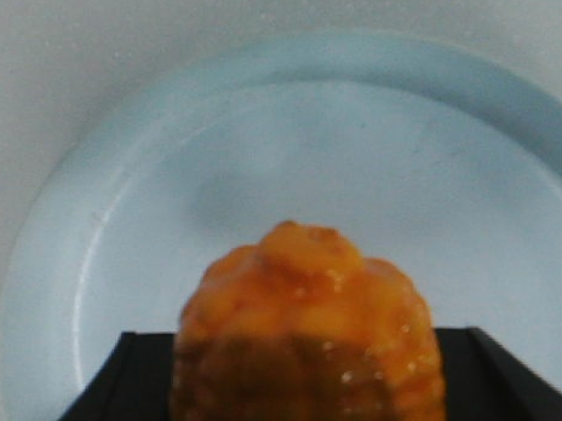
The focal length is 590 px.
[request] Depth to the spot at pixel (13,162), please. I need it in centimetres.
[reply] 18 centimetres
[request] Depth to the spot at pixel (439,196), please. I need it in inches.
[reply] 7 inches
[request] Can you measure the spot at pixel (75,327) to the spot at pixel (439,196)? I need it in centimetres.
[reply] 11 centimetres
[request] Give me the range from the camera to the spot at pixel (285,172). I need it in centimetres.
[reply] 17 centimetres
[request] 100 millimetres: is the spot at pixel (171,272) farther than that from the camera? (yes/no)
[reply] yes
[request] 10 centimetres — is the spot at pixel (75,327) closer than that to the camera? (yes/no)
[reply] no
